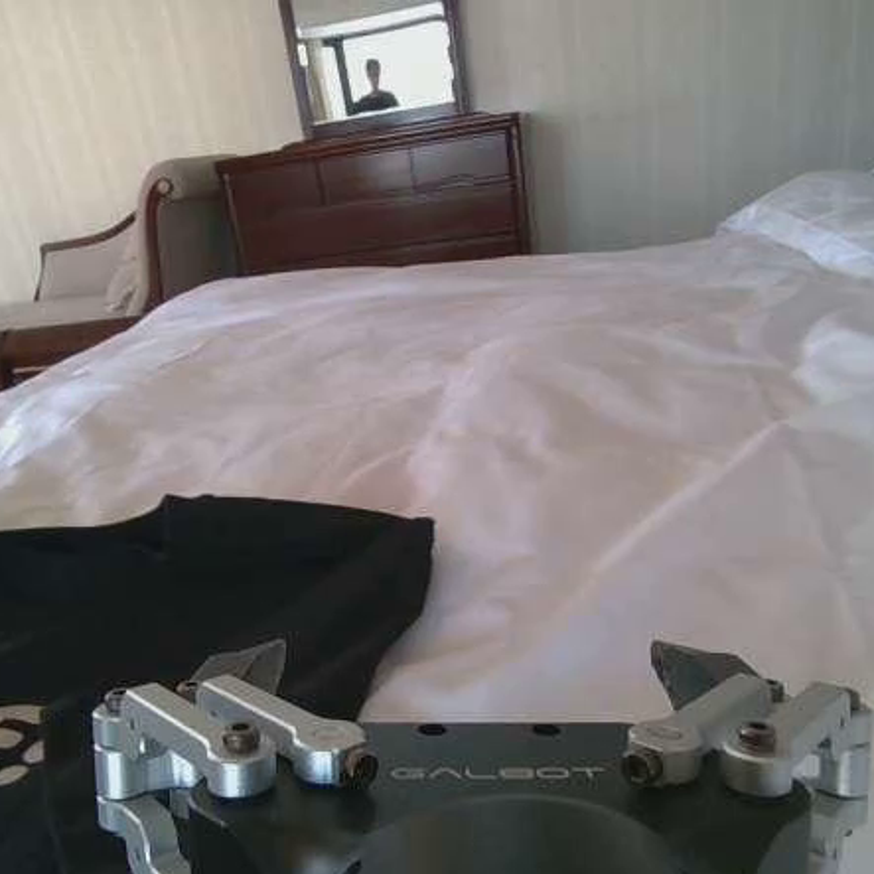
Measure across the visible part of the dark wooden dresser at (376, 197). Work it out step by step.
True size ≈ 111.3 cm
Edges: (232, 213), (522, 181)
Apparent size = √((522 − 232)² + (213 − 181)²) = 292 px
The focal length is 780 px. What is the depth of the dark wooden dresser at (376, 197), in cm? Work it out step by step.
Depth = focal length × true size ÷ apparent size = 780 × 111.3 ÷ 292 = 297.3 cm
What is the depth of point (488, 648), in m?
0.376
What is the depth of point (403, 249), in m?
2.906
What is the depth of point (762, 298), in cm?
80.6
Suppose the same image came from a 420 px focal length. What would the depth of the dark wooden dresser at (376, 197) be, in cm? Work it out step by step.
Depth = focal length × true size ÷ apparent size = 420 × 111.3 ÷ 292 = 160.1 cm
